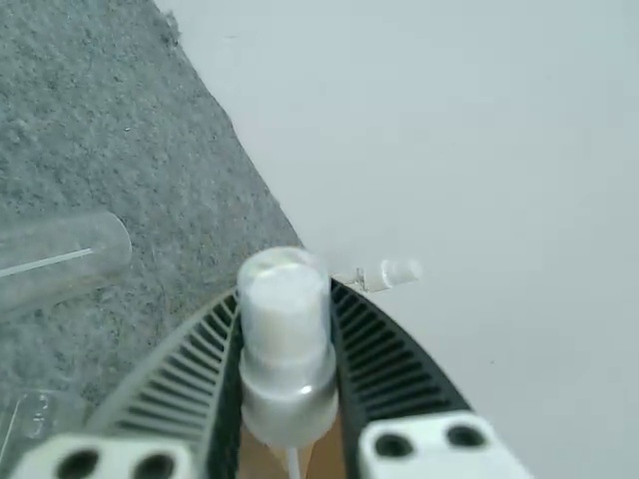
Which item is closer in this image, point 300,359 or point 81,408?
point 300,359

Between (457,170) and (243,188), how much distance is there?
226mm

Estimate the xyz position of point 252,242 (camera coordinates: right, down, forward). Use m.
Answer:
(-0.066, 0.001, 0.439)

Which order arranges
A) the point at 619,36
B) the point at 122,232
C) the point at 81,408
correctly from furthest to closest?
the point at 619,36 > the point at 122,232 > the point at 81,408

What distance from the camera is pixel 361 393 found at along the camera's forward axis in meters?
0.090

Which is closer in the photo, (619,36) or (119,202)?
(119,202)

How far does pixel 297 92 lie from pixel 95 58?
0.195 m

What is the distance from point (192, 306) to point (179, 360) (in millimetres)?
241

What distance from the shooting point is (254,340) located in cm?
10.8

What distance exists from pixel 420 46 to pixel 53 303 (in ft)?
1.242

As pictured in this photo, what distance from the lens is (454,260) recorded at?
0.516 meters

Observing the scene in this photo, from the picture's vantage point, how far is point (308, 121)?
48.2cm

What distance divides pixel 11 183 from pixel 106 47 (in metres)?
0.173

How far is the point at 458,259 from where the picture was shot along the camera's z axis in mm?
514

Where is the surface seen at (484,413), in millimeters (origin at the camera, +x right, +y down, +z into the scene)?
(217, 226, 594)

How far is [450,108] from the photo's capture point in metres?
0.451

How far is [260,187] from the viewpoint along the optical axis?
0.504 m

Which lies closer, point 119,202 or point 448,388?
point 448,388

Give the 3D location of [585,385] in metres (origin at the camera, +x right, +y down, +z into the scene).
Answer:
(0.324, 0.175, 0.550)

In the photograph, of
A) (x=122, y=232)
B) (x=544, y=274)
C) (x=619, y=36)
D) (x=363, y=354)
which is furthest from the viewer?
(x=544, y=274)

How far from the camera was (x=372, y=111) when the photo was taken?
46.6 cm

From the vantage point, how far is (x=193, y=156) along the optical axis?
0.411m

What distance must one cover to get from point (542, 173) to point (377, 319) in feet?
1.373
